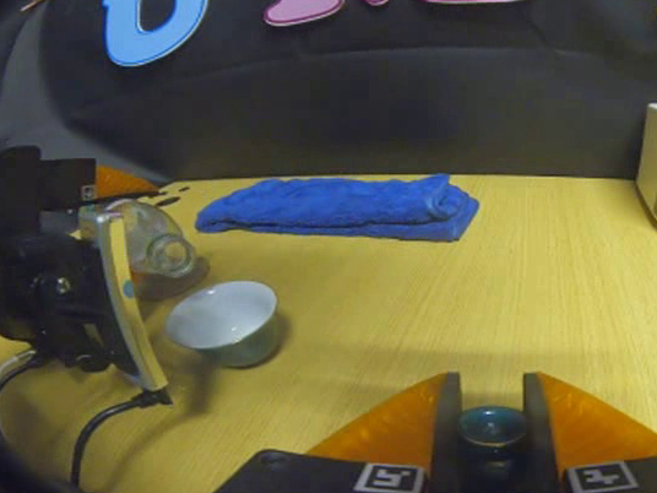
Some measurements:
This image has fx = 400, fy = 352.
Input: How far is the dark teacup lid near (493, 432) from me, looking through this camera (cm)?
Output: 9.8 cm.
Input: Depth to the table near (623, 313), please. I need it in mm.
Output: About 244 mm from the camera.
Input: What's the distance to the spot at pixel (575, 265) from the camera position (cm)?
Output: The camera is 32.4 cm from the spot at pixel (575, 265).
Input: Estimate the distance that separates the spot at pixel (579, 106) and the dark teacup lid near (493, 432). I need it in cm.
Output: 54.1 cm
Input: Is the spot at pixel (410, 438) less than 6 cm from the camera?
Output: no
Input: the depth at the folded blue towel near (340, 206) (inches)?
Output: I'd say 19.6 in.
